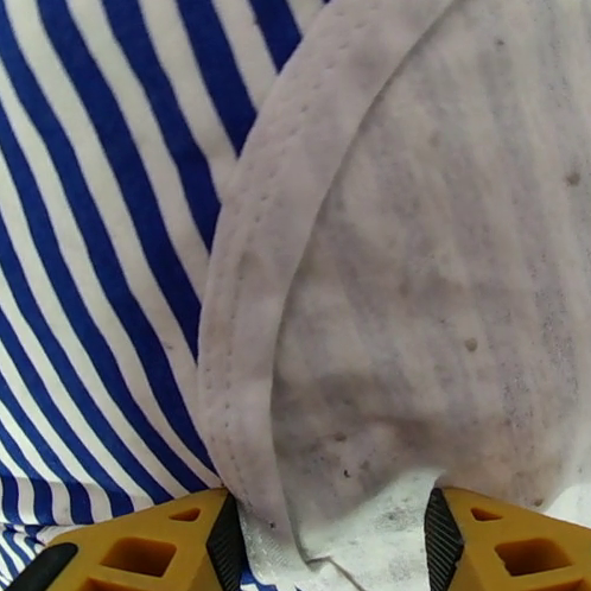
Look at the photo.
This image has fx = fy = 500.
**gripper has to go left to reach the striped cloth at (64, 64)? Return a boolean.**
true

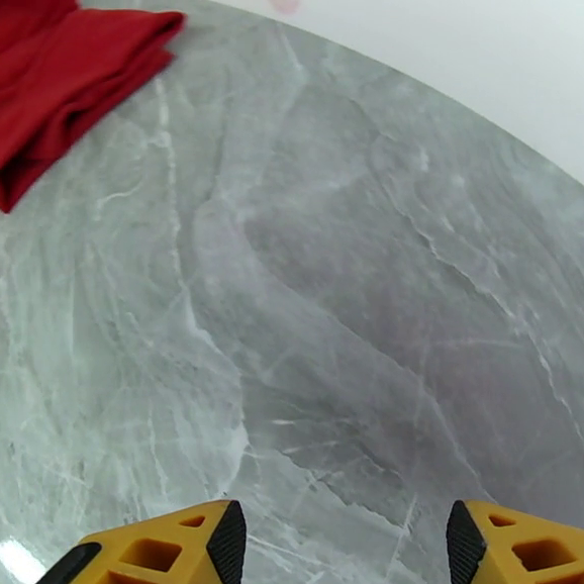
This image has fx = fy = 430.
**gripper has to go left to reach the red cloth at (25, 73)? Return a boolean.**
true

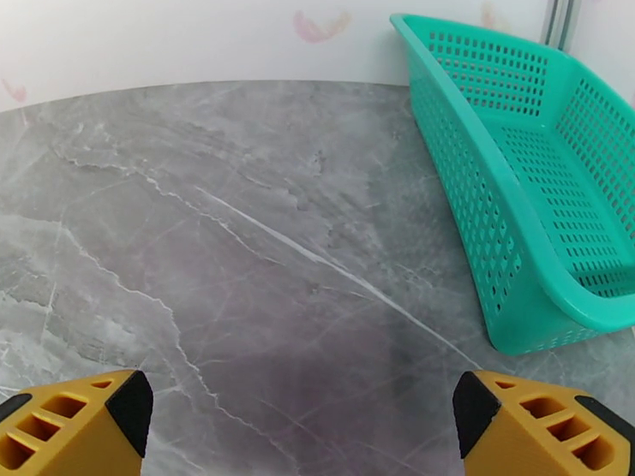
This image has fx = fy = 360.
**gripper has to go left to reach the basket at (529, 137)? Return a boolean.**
false

